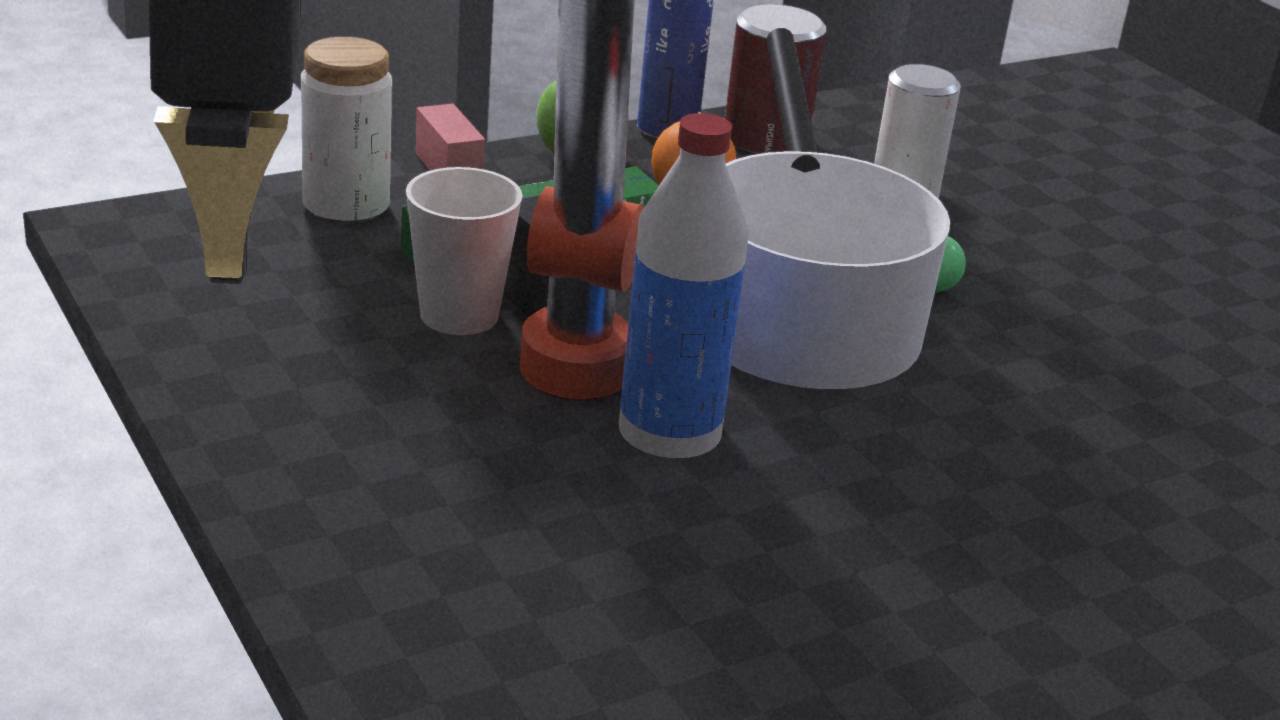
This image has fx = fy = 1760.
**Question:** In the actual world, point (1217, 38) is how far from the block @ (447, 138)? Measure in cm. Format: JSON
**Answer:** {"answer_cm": 153}

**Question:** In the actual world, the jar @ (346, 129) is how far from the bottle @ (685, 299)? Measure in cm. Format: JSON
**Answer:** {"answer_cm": 36}

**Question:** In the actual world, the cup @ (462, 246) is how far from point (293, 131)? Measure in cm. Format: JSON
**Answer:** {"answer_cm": 220}

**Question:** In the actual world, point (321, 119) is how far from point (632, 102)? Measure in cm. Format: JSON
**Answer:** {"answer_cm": 227}

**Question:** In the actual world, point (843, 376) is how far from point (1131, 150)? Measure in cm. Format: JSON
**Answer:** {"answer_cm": 53}

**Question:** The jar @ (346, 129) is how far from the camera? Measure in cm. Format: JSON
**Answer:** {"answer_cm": 127}

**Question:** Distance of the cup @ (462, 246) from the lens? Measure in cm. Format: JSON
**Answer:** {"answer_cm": 115}

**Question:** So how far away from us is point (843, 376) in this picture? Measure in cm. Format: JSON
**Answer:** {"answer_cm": 117}

